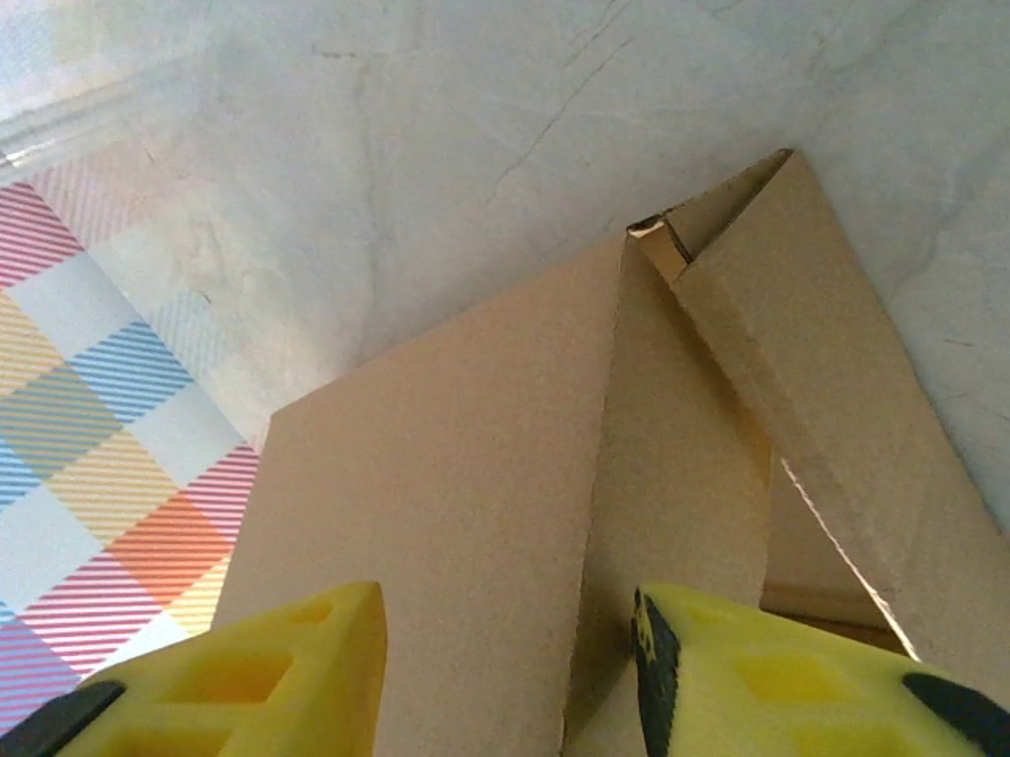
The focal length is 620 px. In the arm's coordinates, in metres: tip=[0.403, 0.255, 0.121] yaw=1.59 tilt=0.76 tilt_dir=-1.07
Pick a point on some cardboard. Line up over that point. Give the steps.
Cardboard: at (559, 450)
Spot straight below the gripper: (597, 507)
Error right in the image ≈ -0.013 m
Error up in the image ≈ -0.002 m
Image right, in the arm's axes = (cos(yaw), sin(yaw)) = (cos(1.59), sin(1.59)) = (-0.019, 1.000)
Image up, in the arm's axes = (-sin(yaw), cos(yaw)) = (-1.000, -0.019)
Move = error right × image right + error up × image up = -0.013 × (-0.019, 1.000) + (-0.002) × (-1.000, -0.019) = (0.002, -0.013) m
Goal = tip + move = (0.403, 0.255) + (0.002, -0.013) = (0.405, 0.242) m
Distance to move = √(0.002² + (-0.013)²) = 0.013 m
Lined up before moving (within 0.02 m)? 0.013 < 0.02, so yes
